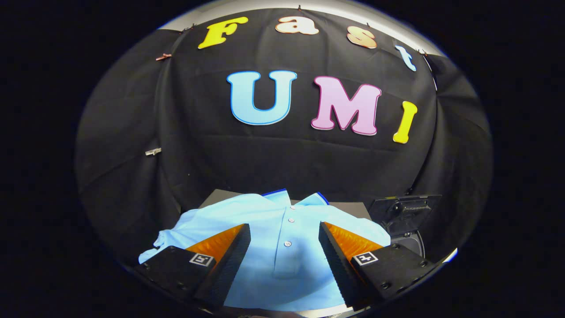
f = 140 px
Nearer to camera: the spot at pixel (353,72), or the spot at pixel (372,150)? Tell me briefly.

Pretty sure it's the spot at pixel (353,72).

So how far away from us is the spot at pixel (284,179) in this picture? (Unit: inches) Tell me briefly.

It's about 32.9 in away.

Give the depth of the spot at pixel (191,95) relative to the camera. (Unit: inches) Tell me briefly.

24.3 in.

Depth to the spot at pixel (184,85), please. (Unit: inches) Tell me briefly.

It's about 22.6 in away.

Depth of the spot at pixel (205,69) from the viewer? (Unit: inches) Tell me briefly.

Roughly 21.5 in.

How far from the camera would you say the spot at pixel (211,117) is? (Unit: inches) Tell me briefly.

I'd estimate 26.9 in.

